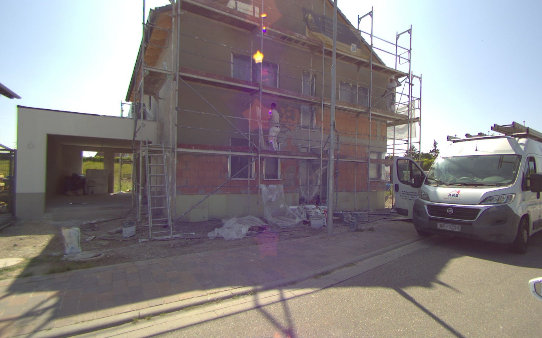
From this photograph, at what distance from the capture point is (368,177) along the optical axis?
1303 cm

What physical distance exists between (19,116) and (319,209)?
30.1 ft

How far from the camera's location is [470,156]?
24.4 ft

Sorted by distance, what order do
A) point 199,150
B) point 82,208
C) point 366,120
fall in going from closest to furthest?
point 199,150
point 82,208
point 366,120

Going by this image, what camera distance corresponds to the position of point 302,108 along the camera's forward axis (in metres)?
11.2

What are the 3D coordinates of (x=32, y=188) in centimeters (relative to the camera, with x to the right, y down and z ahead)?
(-718, 49, 829)

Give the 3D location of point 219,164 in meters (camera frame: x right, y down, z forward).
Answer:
(-1.78, -0.20, 9.25)

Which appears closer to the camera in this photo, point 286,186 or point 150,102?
point 286,186

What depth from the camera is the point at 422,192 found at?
6.72 meters

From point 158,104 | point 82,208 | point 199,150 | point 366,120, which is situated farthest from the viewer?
point 366,120

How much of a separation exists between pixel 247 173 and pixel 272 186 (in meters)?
1.06

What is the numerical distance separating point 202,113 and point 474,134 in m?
7.71

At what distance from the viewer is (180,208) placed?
8.64 meters

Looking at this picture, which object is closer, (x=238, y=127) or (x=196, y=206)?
(x=196, y=206)

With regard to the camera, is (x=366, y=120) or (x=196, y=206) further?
(x=366, y=120)

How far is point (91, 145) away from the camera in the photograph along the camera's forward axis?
51.3 ft

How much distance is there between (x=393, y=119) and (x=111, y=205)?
1253 centimetres

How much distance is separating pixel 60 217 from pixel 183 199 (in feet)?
12.2

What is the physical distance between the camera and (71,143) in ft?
49.7

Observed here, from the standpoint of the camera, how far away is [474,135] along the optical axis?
731cm

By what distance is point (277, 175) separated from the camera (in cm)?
1046

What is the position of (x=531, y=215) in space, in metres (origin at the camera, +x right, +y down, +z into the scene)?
(5.63, 0.94, 6.05)

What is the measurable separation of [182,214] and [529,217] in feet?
28.7
